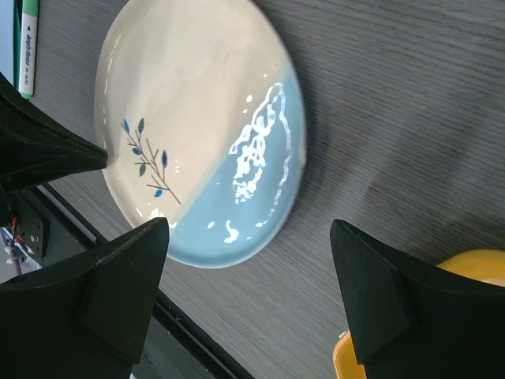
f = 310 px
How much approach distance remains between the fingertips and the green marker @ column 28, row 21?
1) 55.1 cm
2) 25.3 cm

2) 25.3 cm

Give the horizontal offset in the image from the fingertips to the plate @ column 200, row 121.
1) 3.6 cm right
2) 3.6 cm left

2) 3.6 cm left

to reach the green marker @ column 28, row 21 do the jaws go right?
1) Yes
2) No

2) No

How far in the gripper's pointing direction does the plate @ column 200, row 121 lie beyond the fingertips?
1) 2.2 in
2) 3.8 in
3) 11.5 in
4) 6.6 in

2) 3.8 in

